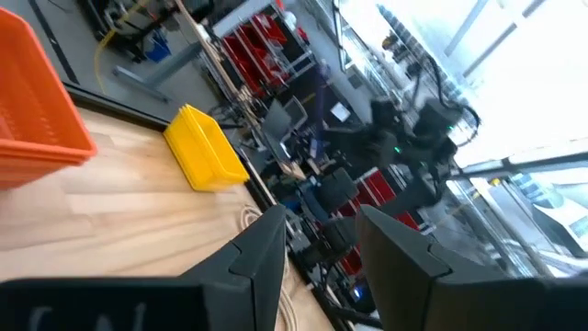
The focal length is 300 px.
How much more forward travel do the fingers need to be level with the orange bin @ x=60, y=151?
~10.8 cm
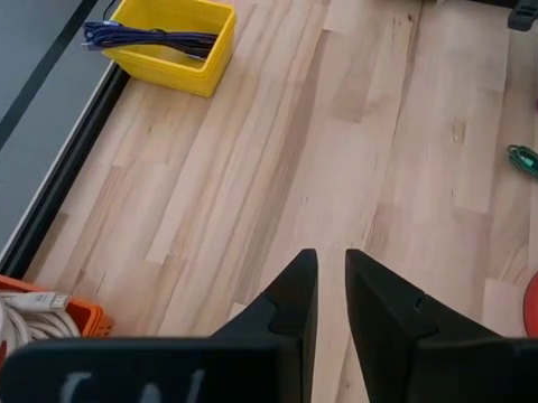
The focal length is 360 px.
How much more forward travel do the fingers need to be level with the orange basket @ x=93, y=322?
~18.7 cm
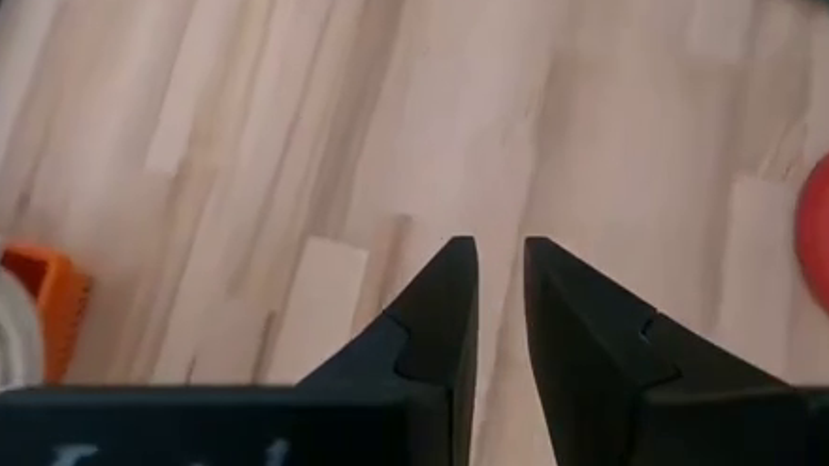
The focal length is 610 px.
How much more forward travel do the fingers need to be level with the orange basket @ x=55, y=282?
~17.9 cm
